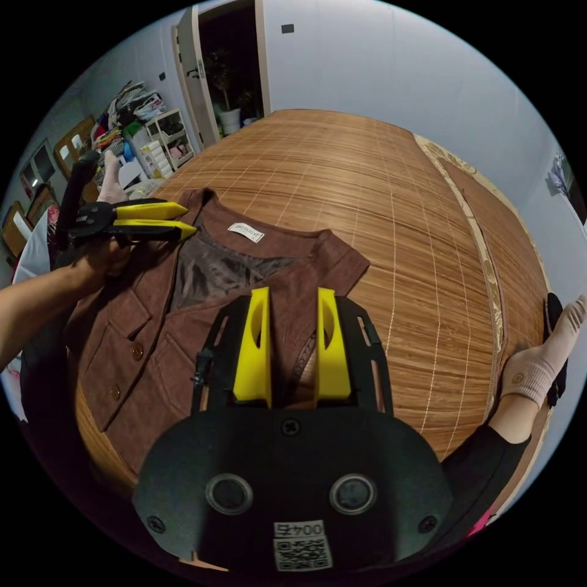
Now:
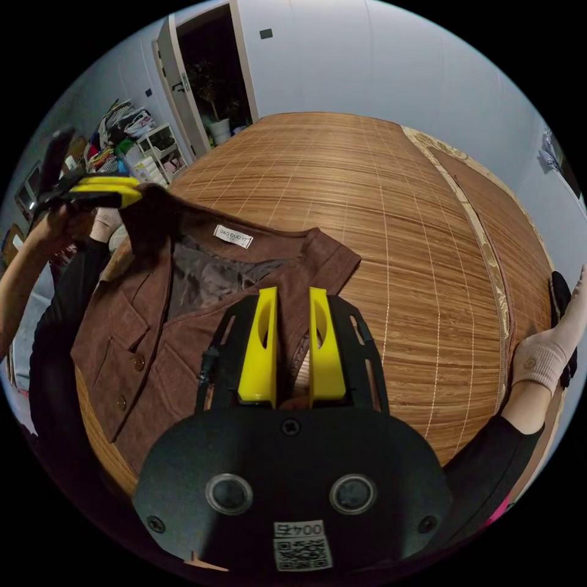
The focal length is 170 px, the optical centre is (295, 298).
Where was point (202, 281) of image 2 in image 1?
[208, 273]
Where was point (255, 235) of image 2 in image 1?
[266, 231]
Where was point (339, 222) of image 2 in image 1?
[350, 225]
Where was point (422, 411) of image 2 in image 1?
[417, 415]
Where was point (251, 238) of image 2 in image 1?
[261, 234]
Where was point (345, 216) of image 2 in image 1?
[355, 220]
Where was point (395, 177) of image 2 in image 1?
[406, 185]
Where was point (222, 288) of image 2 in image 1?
[230, 281]
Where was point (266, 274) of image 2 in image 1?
[275, 271]
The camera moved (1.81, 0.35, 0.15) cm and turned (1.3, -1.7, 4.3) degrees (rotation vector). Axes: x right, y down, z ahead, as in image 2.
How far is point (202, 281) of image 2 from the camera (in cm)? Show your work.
Match in image 1: (208, 273)
Lens distortion: too large to triangulate
Depth ≈ 24.4 cm
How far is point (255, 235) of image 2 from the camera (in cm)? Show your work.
Match in image 1: (266, 231)
Lens distortion: small
Corrected for the turn = (266, 231) rotated by (-1.3, 1.7, -4.3) degrees = (267, 238)
Disparity in x = 267 - 255 = 12 px
Pixels from centre = 267 - 295 = -28 px
Depth = (focal length * move right - pixels from centre * move ahead) / disparity = (170 * 1.81 - (-28) * 0.15) / 12 = (307.7 - (-4.2)) / 12 = 311.9 / 12 = 26.0 cm
